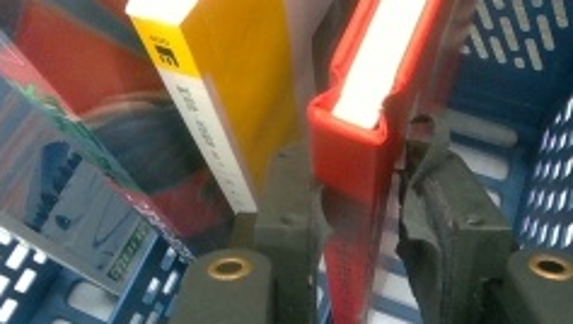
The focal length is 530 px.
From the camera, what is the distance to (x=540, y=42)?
0.276 meters

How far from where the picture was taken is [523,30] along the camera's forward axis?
273 millimetres

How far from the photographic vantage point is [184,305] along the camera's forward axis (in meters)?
0.063

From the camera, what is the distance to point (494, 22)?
0.908 feet

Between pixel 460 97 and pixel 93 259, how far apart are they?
0.241 meters

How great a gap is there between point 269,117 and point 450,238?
0.369 feet

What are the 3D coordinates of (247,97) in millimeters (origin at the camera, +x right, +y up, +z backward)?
(-11, 19, -156)

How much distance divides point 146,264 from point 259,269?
0.580 feet

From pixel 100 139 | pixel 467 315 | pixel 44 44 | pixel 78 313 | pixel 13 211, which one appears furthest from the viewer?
pixel 78 313

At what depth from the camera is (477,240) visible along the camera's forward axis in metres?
0.071

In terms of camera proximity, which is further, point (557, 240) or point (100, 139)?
point (557, 240)

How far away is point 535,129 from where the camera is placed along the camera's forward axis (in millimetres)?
329

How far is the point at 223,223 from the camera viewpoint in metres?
0.233

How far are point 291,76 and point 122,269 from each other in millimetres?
177

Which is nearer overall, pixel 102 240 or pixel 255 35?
pixel 255 35

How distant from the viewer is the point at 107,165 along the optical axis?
15.2 centimetres

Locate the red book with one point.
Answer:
(407,15)

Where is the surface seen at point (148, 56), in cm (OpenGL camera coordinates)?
(-3.6, 2.8, -14.0)
